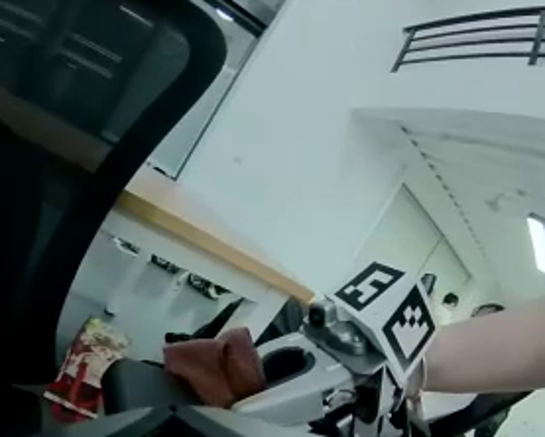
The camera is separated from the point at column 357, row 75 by 3214 mm.
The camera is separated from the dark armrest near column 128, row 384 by 166 mm.
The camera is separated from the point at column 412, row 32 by 3271 mm.
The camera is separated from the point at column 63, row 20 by 243 mm.
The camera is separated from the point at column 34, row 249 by 244 mm.
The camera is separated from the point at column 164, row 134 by 329 mm.
